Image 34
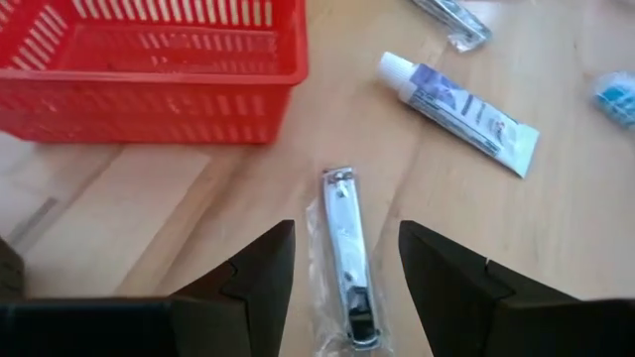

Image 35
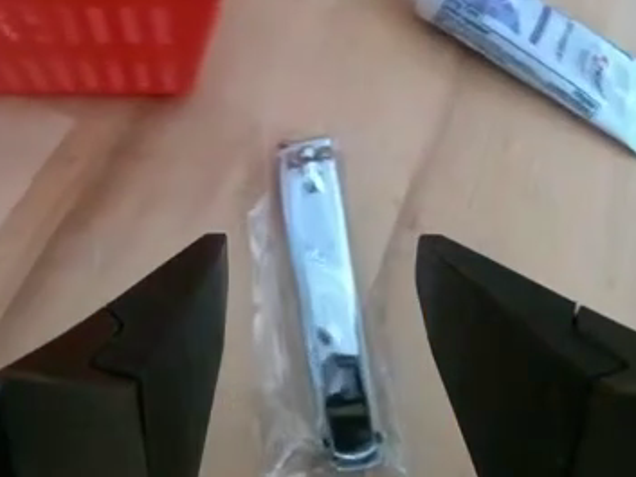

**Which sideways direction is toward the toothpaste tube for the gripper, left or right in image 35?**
right

